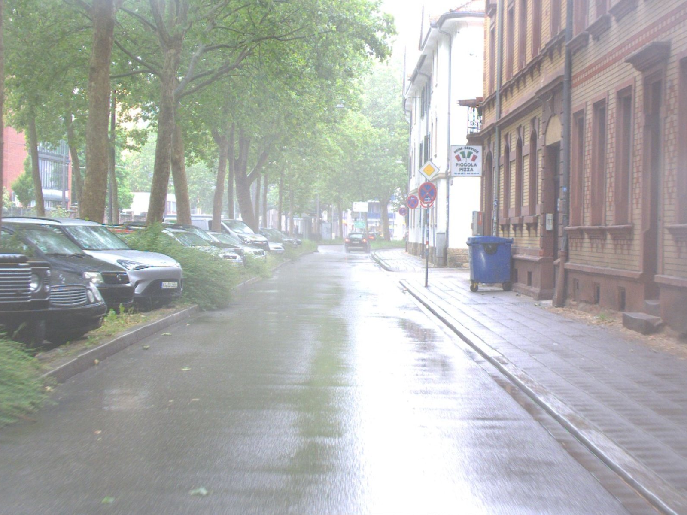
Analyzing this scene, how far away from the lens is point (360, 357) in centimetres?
3887

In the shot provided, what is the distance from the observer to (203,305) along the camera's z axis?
1039 inches

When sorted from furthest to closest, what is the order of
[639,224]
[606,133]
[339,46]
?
[339,46], [606,133], [639,224]

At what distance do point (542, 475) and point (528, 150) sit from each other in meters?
26.7

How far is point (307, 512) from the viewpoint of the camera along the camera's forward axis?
814 cm

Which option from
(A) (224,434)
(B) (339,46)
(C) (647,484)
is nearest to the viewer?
(C) (647,484)

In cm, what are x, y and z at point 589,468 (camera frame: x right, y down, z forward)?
(164, 140, 979)

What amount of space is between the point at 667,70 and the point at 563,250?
34.0ft

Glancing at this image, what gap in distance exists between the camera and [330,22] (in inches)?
1516

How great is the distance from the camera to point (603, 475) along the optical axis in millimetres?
9444

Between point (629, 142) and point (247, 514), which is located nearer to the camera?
point (247, 514)

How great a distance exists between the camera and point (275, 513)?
816 cm

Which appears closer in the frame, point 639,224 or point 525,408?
point 525,408

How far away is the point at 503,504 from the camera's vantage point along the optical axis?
853 cm

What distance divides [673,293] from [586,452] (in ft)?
34.6

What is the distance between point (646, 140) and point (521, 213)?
16.4 metres

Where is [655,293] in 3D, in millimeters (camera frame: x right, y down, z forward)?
(4426, 503, 20816)

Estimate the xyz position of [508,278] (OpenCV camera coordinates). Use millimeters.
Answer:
(3946, 498, 35088)

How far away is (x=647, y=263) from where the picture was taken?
2129cm

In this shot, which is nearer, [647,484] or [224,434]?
[647,484]

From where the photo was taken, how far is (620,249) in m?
23.5

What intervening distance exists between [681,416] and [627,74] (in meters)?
12.0

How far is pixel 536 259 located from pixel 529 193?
2.33 metres
